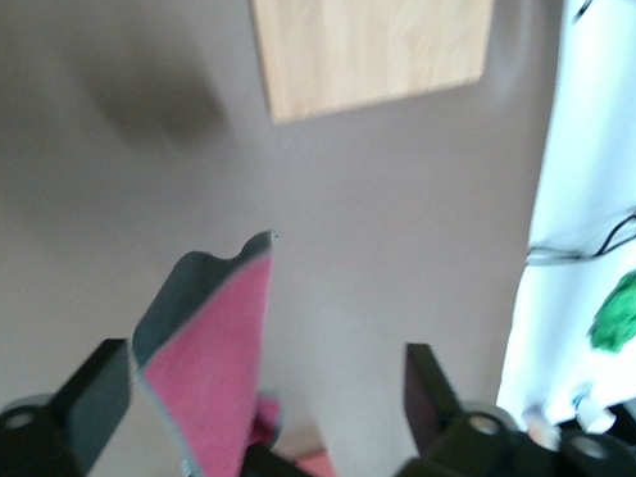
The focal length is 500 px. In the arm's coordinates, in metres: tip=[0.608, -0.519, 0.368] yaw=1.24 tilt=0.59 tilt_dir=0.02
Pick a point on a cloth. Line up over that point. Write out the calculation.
Cloth: at (196, 339)
Spot straight below the gripper: (192, 20)
Offset right in the image ≈ -0.027 m
Offset up in the image ≈ -0.063 m
Image right, in the arm's axes = (cos(yaw), sin(yaw)) = (cos(1.24), sin(1.24)) = (0.325, 0.946)
Image up, in the arm's axes = (-sin(yaw), cos(yaw)) = (-0.946, 0.325)
Move = offset right × image right + offset up × image up = -0.027 × (0.325, 0.946) + (-0.063) × (-0.946, 0.325) = (0.051, -0.046) m
Goal = tip + move = (0.608, -0.519) + (0.051, -0.046) = (0.659, -0.565) m
Length of the move = √(0.051² + (-0.046)²) = 0.069 m
Lined up before moving (within 0.02 m)? 0.069 ≥ 0.02, so no
